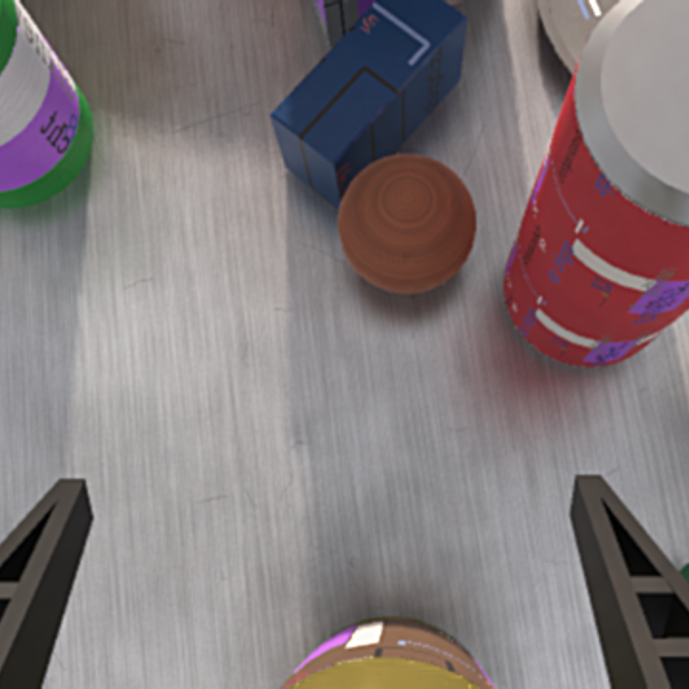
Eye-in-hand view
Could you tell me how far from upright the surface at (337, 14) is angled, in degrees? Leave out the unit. 0
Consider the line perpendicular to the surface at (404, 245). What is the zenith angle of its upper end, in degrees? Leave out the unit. 38
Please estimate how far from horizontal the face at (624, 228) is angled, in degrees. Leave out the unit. 90
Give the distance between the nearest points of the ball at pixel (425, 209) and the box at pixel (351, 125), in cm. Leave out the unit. 0.3
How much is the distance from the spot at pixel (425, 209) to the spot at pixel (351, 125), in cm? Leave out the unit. 3.5
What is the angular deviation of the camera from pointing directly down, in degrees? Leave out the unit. 13
